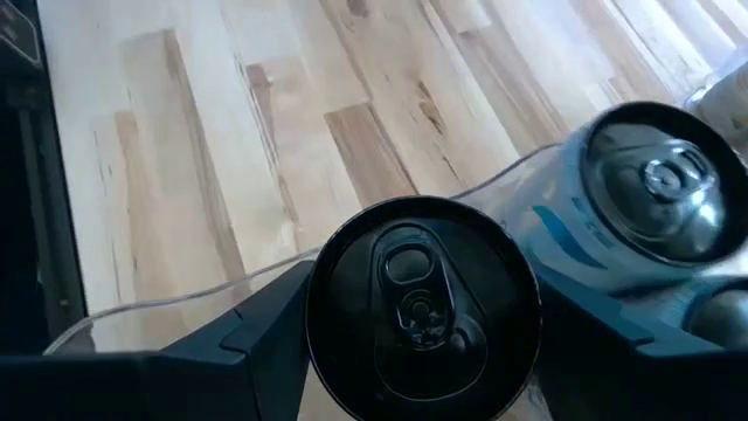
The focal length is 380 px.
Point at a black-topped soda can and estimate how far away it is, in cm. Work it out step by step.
Pixel: (424, 298)
Endpoints: (306, 308), (539, 308)
Size in pixels = 539 - 306 = 233 px
Real size ≈ 5.4 cm
Distance = focal length · real size / size in pixels = 380 · 5.4 / 233 = 8.8 cm
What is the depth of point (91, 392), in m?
0.04
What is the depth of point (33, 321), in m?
0.23
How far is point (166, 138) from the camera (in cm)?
27.4
